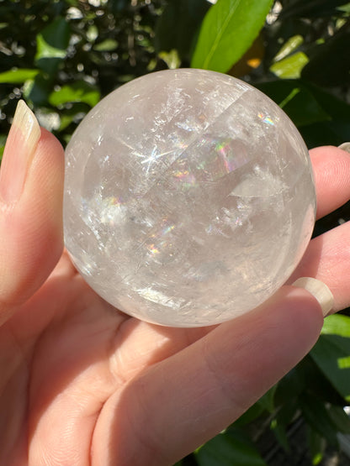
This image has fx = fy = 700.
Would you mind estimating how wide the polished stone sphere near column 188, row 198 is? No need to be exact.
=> 5cm
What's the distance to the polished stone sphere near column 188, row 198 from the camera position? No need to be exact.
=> 14cm
